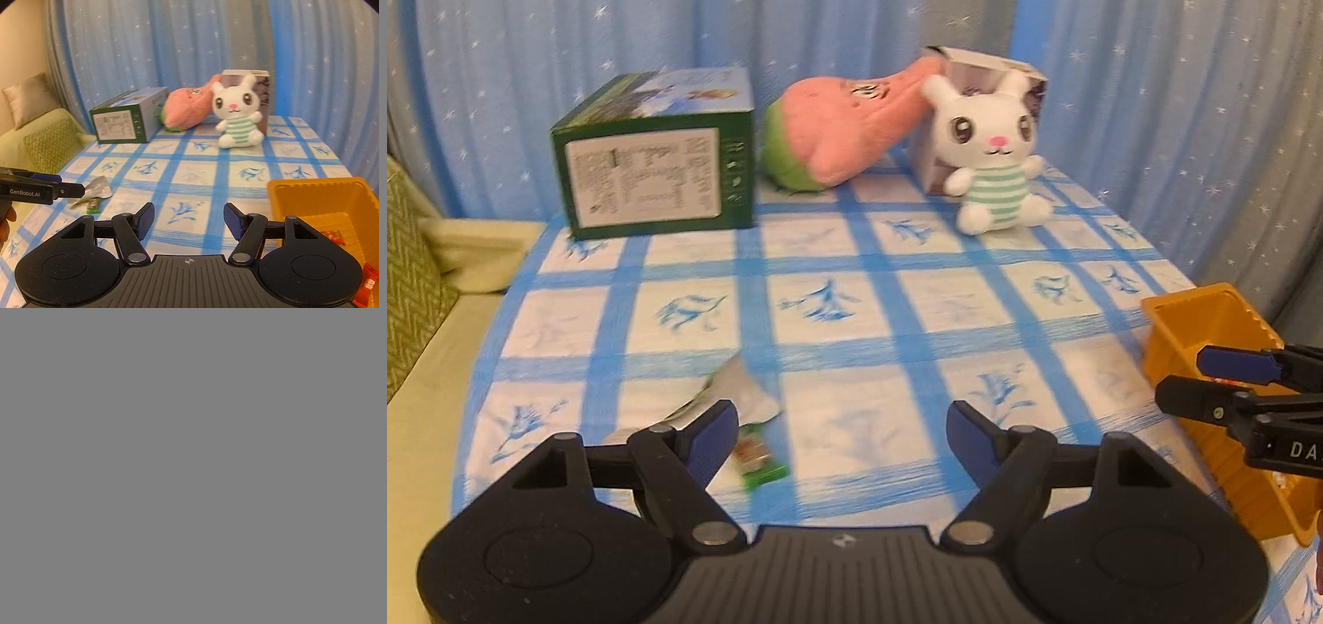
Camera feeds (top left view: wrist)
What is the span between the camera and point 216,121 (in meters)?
0.611

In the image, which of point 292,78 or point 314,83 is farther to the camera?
point 292,78

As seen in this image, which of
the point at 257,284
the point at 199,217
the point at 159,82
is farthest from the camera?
the point at 159,82

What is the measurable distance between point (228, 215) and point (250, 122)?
341 mm

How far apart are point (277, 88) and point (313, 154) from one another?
1.122ft

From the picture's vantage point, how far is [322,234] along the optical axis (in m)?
0.061

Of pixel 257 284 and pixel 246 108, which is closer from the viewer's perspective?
pixel 257 284

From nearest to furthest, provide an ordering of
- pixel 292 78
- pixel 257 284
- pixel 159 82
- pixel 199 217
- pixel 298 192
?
pixel 257 284 → pixel 298 192 → pixel 199 217 → pixel 292 78 → pixel 159 82

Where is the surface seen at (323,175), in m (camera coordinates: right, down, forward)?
(0.306, 0.026, 0.320)

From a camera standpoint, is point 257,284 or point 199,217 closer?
point 257,284

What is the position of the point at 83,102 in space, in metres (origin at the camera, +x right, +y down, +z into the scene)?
(-0.798, -0.468, 1.134)

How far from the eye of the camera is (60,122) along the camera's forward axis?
101.1cm

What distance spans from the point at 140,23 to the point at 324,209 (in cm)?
94.6

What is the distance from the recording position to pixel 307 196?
0.780ft

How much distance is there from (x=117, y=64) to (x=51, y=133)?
2.070 feet

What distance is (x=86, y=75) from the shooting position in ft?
3.228

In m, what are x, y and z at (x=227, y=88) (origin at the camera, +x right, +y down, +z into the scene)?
(0.109, -0.209, 0.449)

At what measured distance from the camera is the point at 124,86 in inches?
35.23

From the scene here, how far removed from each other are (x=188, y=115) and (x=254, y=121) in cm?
19.7

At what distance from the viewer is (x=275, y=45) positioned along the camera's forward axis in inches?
19.70

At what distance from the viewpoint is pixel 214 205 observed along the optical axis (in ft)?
1.007

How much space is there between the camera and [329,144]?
57.4 centimetres

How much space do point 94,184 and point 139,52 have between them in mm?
680
